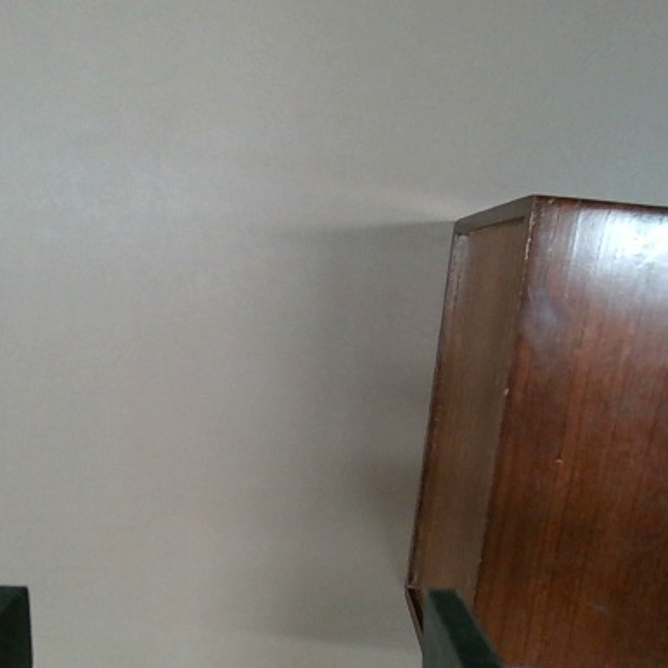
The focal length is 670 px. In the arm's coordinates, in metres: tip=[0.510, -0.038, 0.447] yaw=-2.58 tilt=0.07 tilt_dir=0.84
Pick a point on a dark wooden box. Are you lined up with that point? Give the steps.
Dark wooden box: pixel (618, 506)
Going straight down, the gripper lands at: (288, 386)
Offset right in the picture ≈ 0.202 m
Offset up in the picture ≈ -0.048 m
Picture right, in the arm's axes = (cos(yaw), sin(yaw)) = (cos(-2.58), sin(-2.58)) = (-0.846, -0.533)
Picture up, in the arm's axes = (-sin(yaw), cos(yaw)) = (0.533, -0.846)
Move = offset right · picture right + offset up · picture up = 0.202 · (-0.846, -0.533) + (-0.048) · (0.533, -0.846) = (-0.196, -0.067) m
Goal = tip + move = (0.510, -0.038) + (-0.196, -0.067) = (0.314, -0.105) m
Distance to move = √((-0.196)² + (-0.067)²) = 0.207 m
Lined up (within 0.02 m)? 0.207 ≥ 0.02, so no
